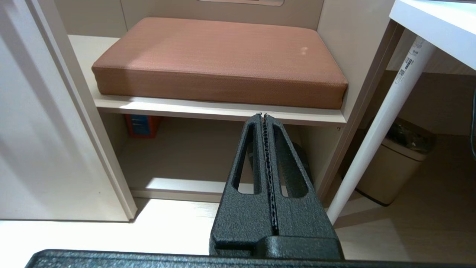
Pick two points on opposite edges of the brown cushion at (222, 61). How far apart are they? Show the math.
Real span ≈ 67.2 cm
Endpoints: (103, 54), (339, 69)
Apparent span = √((339 - 103)² + (69 - 54)²) = 236 px
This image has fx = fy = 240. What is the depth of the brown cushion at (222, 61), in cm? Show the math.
Depth = focal length × real span / apparent span = 240 × 67.2 / 236 = 68.3 cm
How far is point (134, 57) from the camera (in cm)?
66.5
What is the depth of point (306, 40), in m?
0.848
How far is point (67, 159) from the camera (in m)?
0.636
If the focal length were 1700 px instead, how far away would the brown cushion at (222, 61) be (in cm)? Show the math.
Depth = focal length × real span / apparent span = 1700 × 67.2 / 236 = 484.1 cm
